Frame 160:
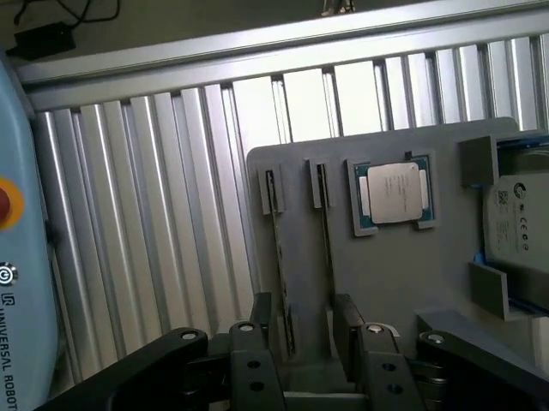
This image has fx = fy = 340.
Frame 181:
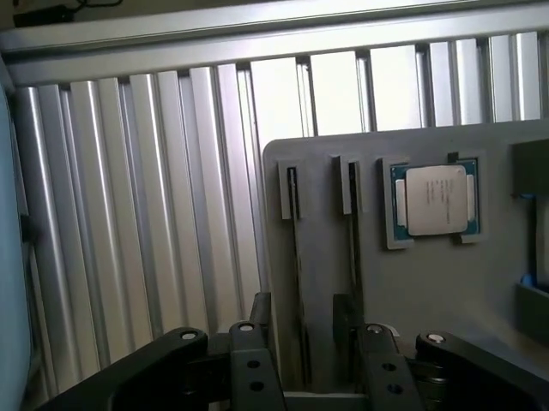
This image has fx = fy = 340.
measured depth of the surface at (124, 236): 23.1 centimetres
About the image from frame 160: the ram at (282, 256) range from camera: 26.2 centimetres
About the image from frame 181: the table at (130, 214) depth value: 23.0 centimetres
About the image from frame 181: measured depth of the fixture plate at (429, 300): 22.5 centimetres
